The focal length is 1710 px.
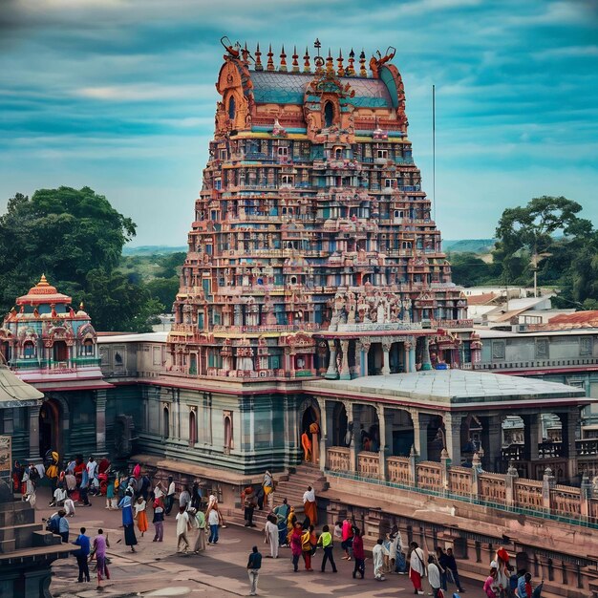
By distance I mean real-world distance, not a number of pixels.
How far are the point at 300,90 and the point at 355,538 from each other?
58.8ft

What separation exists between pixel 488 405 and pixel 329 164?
41.6ft

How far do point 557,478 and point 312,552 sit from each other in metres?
7.01

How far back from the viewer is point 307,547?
1665 inches

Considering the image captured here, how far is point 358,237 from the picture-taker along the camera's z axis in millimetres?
53406

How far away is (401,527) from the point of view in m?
44.0

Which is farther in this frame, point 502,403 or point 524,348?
point 524,348

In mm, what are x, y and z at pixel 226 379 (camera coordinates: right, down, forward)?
(-2178, 2437, 51656)

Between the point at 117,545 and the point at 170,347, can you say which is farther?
the point at 170,347

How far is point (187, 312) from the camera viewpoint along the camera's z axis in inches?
2162

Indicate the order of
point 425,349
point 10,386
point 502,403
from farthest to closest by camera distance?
1. point 425,349
2. point 502,403
3. point 10,386

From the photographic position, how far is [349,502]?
45.9 meters

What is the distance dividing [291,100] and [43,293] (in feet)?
35.2

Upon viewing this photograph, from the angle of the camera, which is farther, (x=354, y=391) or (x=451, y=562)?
(x=354, y=391)

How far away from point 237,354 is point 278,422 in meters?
2.39

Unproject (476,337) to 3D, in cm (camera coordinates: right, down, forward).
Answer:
(577, 126, 5566)

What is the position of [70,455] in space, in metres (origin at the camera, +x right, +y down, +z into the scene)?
(-7.56, 5.16, 56.56)

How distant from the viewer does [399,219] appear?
55.6m

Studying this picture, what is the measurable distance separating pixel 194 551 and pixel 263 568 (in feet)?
8.69

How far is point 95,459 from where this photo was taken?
56.1 m

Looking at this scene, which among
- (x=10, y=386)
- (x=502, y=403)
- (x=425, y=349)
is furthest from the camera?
(x=425, y=349)

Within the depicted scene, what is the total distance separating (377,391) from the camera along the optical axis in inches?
1860

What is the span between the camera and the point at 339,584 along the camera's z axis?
134 feet
